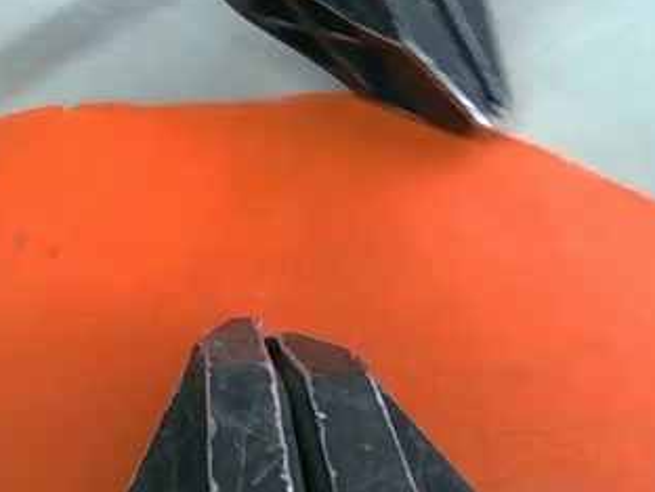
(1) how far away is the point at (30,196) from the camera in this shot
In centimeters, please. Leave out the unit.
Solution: 12.3
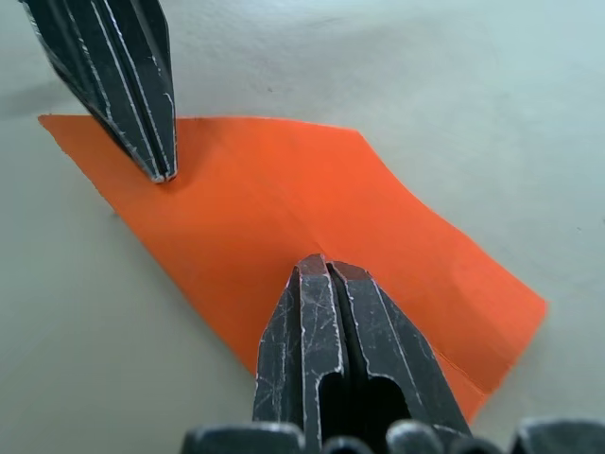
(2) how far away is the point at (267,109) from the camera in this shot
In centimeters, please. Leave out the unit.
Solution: 14.5
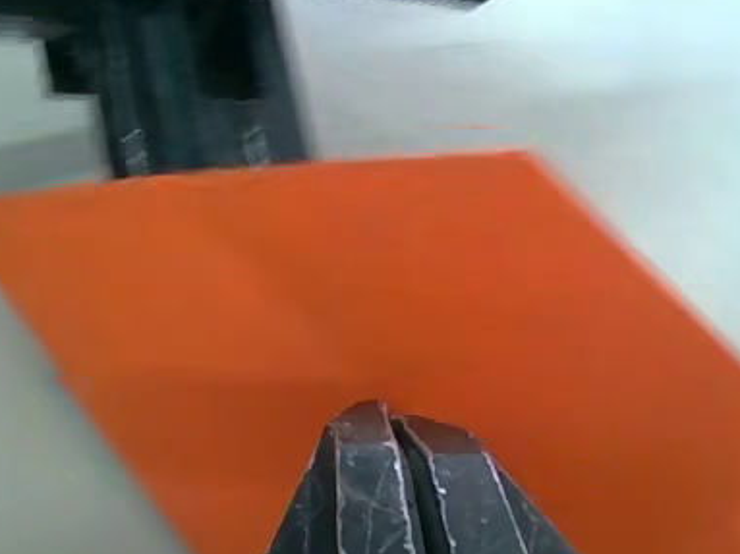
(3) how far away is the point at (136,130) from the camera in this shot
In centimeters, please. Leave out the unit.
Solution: 12.5
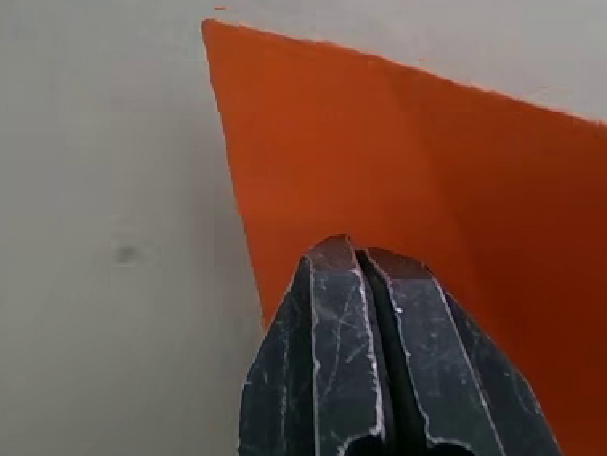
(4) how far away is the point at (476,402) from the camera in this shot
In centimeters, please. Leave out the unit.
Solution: 6.3
